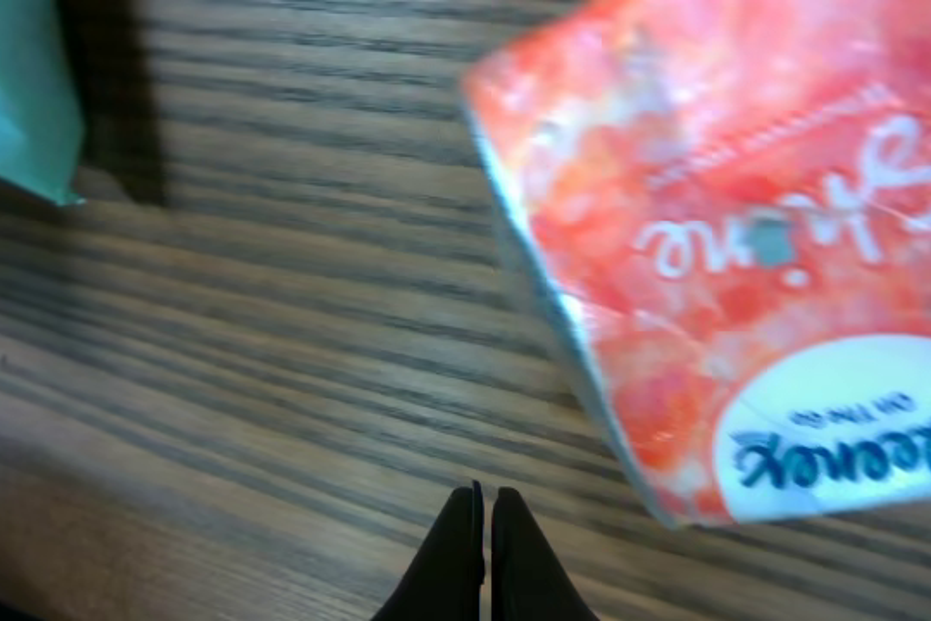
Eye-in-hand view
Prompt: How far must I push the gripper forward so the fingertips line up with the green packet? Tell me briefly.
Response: The green packet: 3.6 centimeters.

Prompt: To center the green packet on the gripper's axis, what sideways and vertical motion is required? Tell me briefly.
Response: About 8.8 centimeters left and 6.2 centimeters up.

